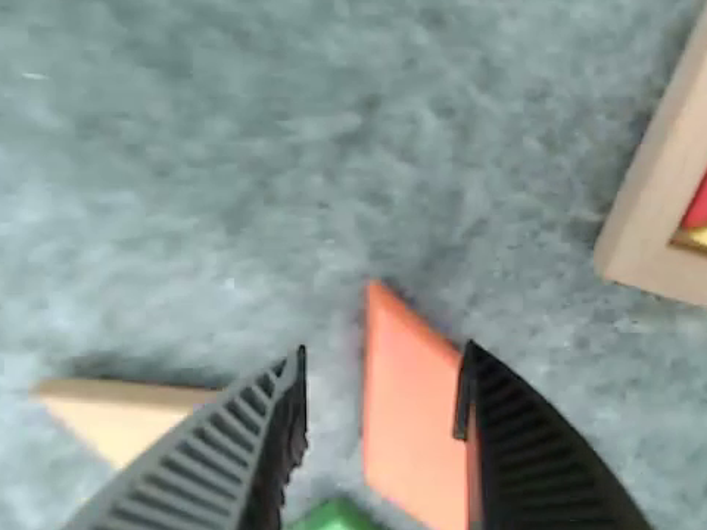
The cream triangle at (108,415) appears at a camera distance of 0.133 m.
The distance from the camera to point (622,145) is 0.119 m.
The camera depth at point (335,255) is 0.127 m.
Along the optical axis, point (16,436) is offset behind point (579,142) by 0.028 m.
Along the camera's viewing axis, point (423,379) is 0.132 m out.
In camera coordinates, point (560,248) has a depth of 0.128 m.
The picture puts point (483,214) at a depth of 0.124 m.
